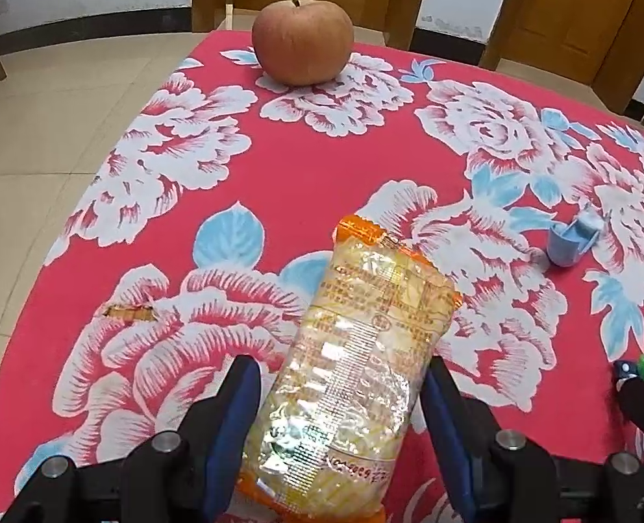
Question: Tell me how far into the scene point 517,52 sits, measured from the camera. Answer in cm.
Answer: 173.1 centimeters

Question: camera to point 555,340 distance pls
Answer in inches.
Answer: 6.3 inches

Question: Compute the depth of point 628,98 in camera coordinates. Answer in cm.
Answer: 160.0 centimeters

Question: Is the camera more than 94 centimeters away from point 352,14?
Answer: Yes

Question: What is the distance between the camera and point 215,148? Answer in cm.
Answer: 21.4 centimeters

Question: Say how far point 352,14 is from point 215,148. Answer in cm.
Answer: 184.1 centimeters

